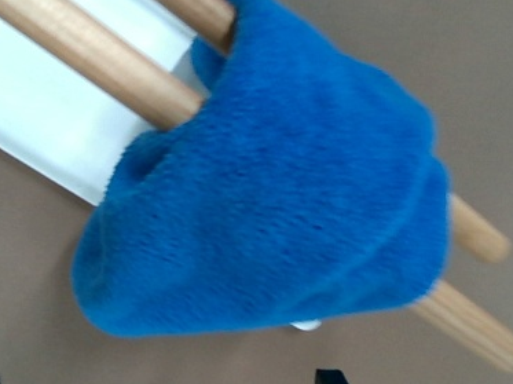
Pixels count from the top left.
The blue towel width? -> 10cm
